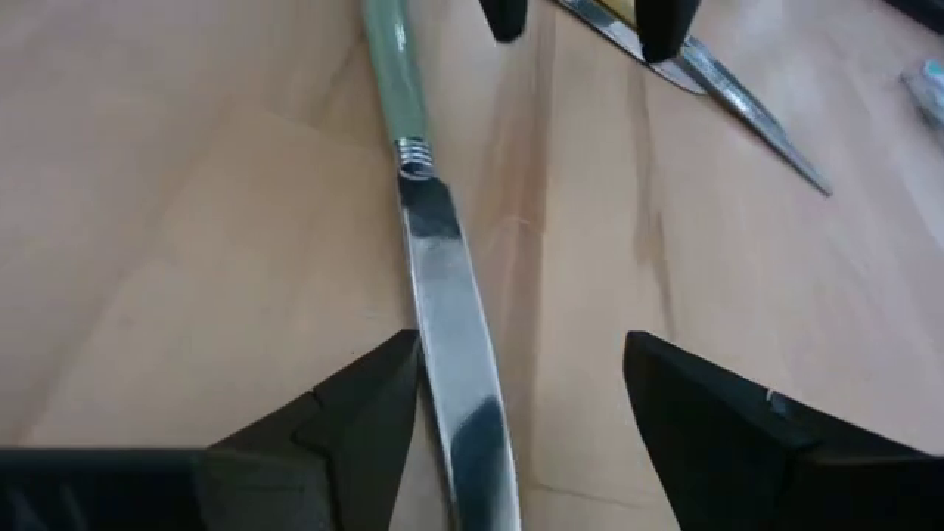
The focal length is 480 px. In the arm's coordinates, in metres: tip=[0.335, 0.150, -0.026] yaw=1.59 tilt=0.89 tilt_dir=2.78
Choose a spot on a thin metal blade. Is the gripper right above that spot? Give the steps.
Thin metal blade: at (450, 316)
Spot straight below the gripper: (508, 354)
Error right in the picture ≈ -0.016 m
Error up in the picture ≈ 0.006 m
Picture right, in the arm's axes = (cos(yaw), sin(yaw)) = (cos(1.59), sin(1.59)) = (-0.019, 1.000)
Picture up, in the arm's axes = (-sin(yaw), cos(yaw)) = (-1.000, -0.019)
Move = error right × picture right + error up × picture up = -0.016 × (-0.019, 1.000) + 0.006 × (-1.000, -0.019) = (-0.006, -0.016) m
Goal = tip + move = (0.335, 0.150) + (-0.006, -0.016) = (0.329, 0.134) m
Length of the move = √((-0.006)² + (-0.016)²) = 0.017 m
Lined up (within 0.02 m)? 0.017 < 0.02, so yes
